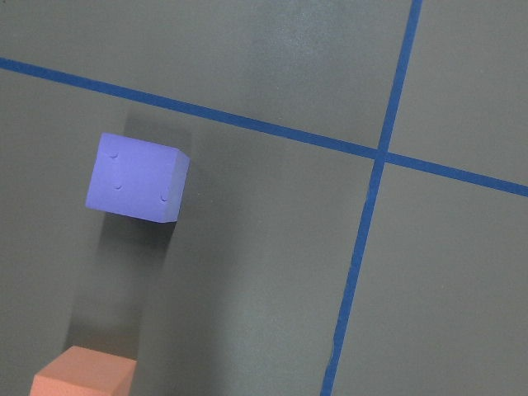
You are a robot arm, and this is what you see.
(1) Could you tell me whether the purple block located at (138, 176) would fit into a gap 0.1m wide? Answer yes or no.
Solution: Yes.
